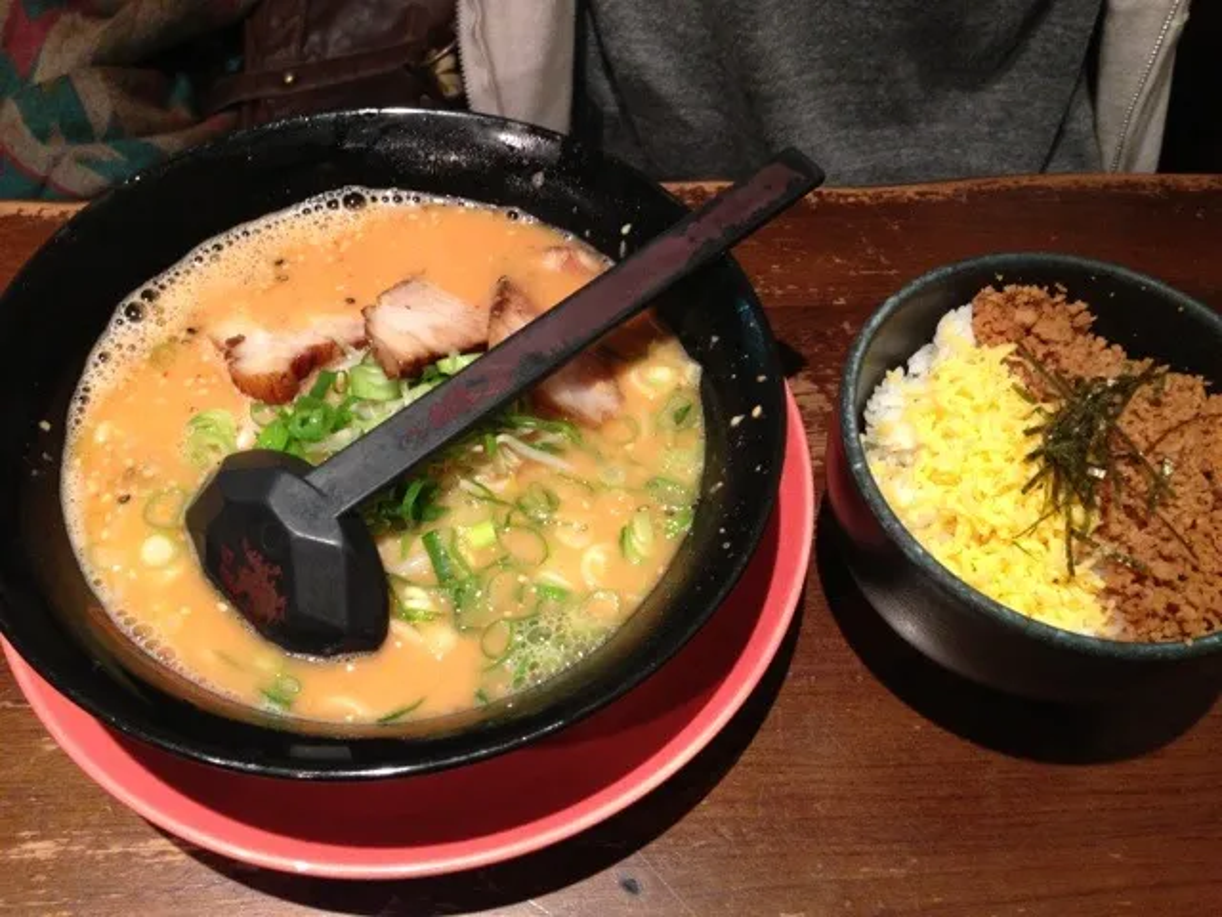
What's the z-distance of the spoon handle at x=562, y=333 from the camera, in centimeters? 45.4 cm
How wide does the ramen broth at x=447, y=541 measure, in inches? 6.8 in
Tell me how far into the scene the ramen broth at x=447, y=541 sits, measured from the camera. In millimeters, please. 461 mm
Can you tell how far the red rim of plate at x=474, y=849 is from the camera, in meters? 0.423 m
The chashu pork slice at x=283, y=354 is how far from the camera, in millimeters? 485 mm
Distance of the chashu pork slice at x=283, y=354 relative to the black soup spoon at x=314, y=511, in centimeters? 7.2 cm
